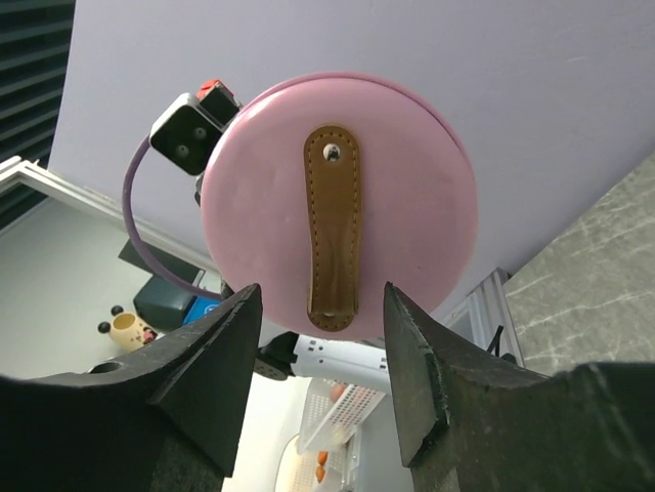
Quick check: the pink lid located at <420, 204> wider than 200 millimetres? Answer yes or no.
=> no
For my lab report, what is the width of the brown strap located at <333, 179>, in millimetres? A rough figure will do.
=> 18 millimetres wide.
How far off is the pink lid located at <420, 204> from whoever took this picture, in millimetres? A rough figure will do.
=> Maybe 140 millimetres.
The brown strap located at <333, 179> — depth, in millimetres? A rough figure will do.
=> That's 136 millimetres.
